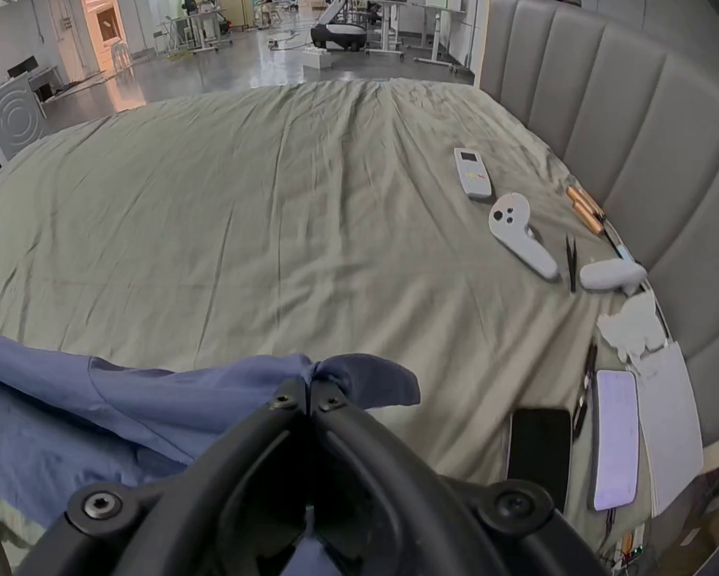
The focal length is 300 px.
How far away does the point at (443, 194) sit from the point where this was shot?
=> 44.0 centimetres
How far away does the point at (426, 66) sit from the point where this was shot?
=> 275.2 centimetres
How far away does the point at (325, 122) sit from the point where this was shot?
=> 57.3 centimetres
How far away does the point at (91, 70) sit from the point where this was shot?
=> 350.7 centimetres
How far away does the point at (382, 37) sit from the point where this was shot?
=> 320.2 centimetres
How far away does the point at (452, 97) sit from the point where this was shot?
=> 72.7 centimetres
